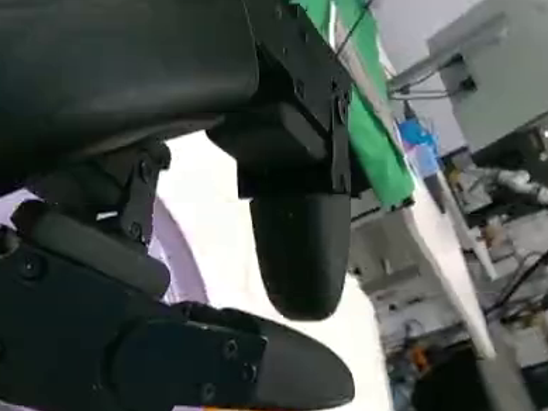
Next: point (221, 197) or point (471, 214), which is closer to the camera?

point (221, 197)

Estimate depth: point (455, 68). No need to be exact. Spell it out.

one hundred sixty-seven centimetres

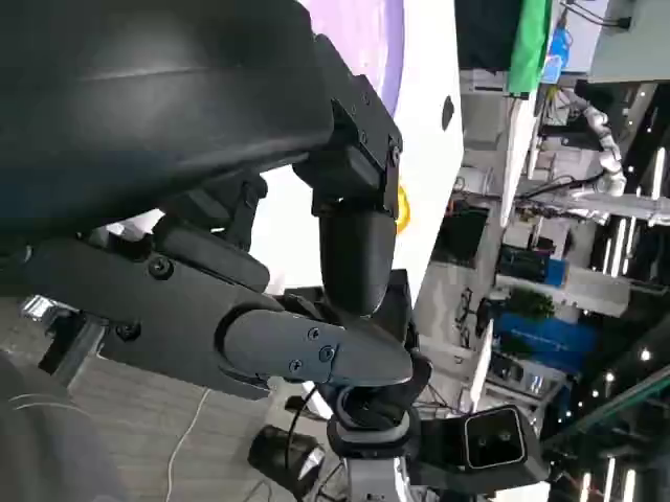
Next: point (522, 320) or point (134, 382), which is closer to the camera?

point (134, 382)

Estimate depth: point (625, 324). No need to be exact. Spell it out.

four hundred thirty-two centimetres

